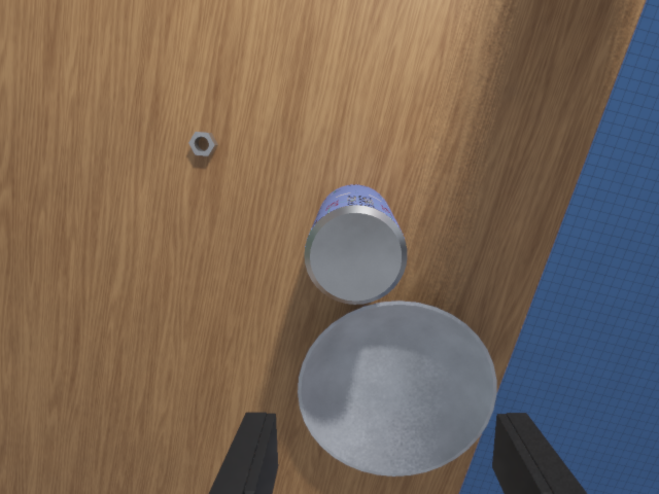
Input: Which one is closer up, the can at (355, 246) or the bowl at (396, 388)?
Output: The can.
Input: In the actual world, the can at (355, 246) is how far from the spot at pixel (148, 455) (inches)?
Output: 14.3 inches.
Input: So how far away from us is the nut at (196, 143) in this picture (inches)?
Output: 14.6 inches.
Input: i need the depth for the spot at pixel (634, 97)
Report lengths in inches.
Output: 43.7 inches.
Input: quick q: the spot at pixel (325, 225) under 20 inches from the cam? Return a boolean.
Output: True
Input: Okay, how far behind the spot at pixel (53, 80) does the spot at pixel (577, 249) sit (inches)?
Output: 33.4 inches.
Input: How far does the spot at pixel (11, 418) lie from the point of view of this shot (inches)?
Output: 18.1 inches.
